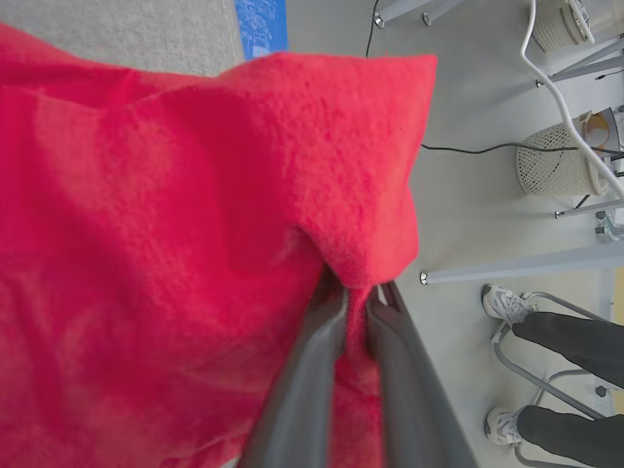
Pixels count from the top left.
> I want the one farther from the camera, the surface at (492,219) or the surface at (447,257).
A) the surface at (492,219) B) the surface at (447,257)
A
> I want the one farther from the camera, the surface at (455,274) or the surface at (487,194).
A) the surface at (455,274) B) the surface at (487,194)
B
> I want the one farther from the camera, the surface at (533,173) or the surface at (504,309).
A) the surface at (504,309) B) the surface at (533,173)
B
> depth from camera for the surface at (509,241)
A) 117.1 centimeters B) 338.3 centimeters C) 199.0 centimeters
A
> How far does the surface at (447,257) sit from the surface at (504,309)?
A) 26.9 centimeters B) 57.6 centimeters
A
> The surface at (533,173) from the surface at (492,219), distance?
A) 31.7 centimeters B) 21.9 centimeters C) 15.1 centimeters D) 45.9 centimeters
A
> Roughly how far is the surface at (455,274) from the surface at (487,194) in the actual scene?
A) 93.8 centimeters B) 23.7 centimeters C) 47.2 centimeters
C
